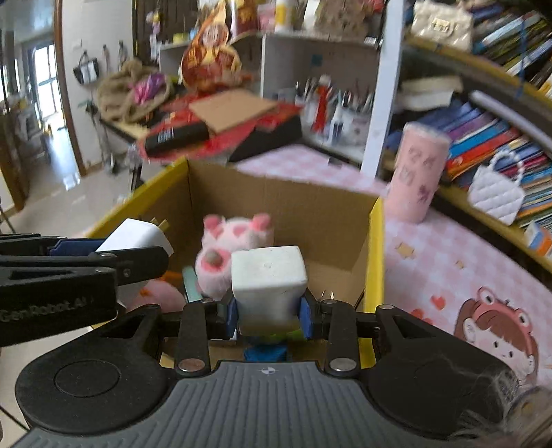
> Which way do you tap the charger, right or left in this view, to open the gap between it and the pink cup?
left
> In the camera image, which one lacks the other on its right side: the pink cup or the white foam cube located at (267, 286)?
the pink cup
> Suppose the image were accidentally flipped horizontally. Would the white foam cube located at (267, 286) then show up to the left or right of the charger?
left
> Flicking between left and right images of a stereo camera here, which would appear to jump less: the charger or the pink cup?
the pink cup
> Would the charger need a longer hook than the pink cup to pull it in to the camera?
no
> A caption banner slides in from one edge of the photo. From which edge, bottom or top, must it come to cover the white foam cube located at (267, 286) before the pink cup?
bottom
